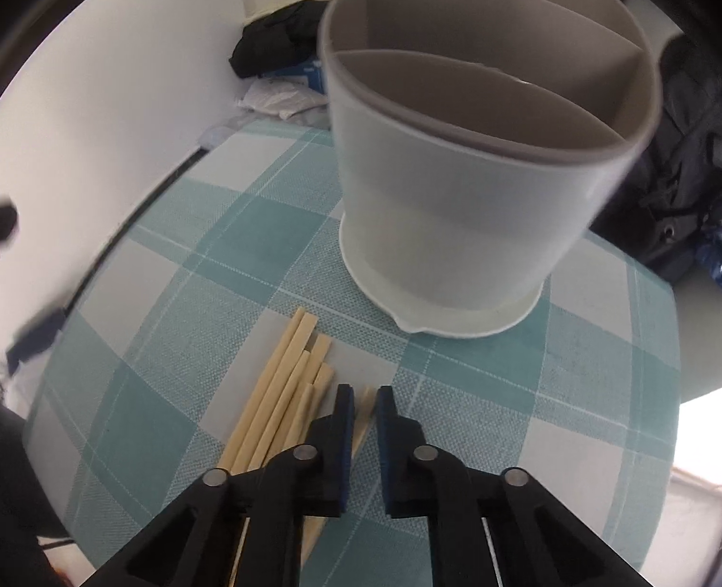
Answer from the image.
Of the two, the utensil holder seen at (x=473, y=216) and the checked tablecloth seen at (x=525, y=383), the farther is the checked tablecloth.
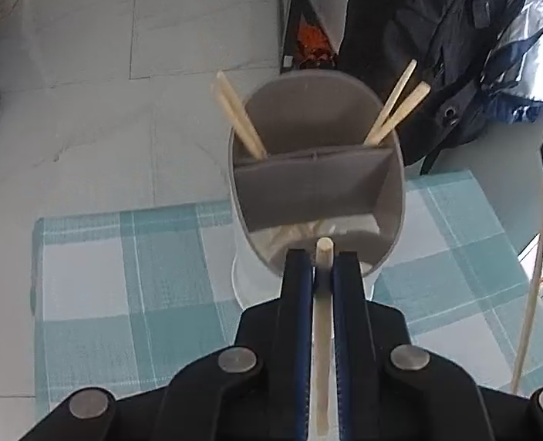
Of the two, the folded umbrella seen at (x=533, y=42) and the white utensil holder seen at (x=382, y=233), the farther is the folded umbrella.
